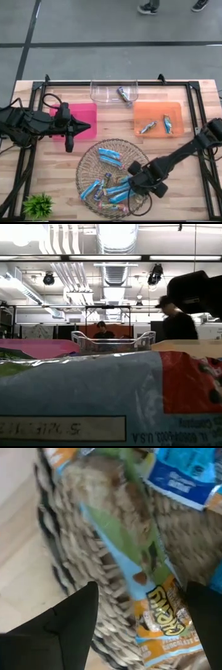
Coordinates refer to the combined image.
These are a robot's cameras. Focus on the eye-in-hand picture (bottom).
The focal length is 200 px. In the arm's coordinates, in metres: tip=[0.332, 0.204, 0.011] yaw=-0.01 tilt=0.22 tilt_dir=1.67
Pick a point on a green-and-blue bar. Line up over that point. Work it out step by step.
Green-and-blue bar: at (155, 596)
Spot straight below the gripper: (147, 591)
Gap right in the image: about 0.004 m
Gap up in the image: about 0.000 m
Image right, in the arm's axes = (cos(yaw), sin(yaw)) = (cos(-0.01), sin(-0.01)) = (1.000, -0.010)
Image up, in the arm's axes = (-sin(yaw), cos(yaw)) = (0.010, 1.000)
Move = gap right * image right + gap up * image up = 0.004 * (1.000, -0.010) + 0.000 * (0.010, 1.000) = (0.004, 0.000) m
Goal = tip + move = (0.332, 0.204) + (0.004, 0.000) = (0.336, 0.204) m
Length of the move = sqrt(0.004^2 + 0.000^2) = 0.004 m
Lined up before moving (within 0.02 m)? 0.004 < 0.02, so yes
